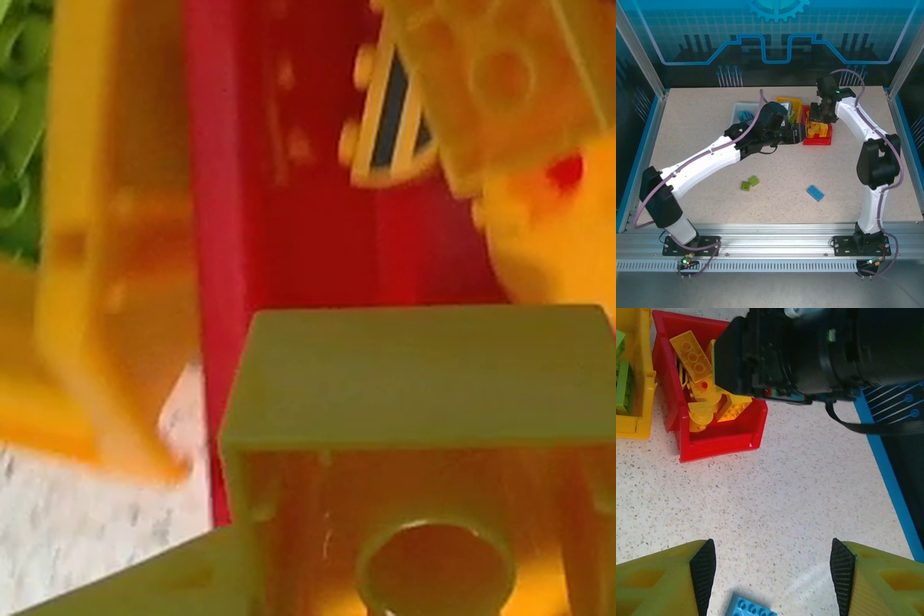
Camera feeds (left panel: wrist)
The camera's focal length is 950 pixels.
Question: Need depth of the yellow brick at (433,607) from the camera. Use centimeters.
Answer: I'd say 8.5 centimetres.

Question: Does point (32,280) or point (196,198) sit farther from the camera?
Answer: I'd go with point (32,280).

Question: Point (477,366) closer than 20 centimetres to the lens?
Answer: Yes.

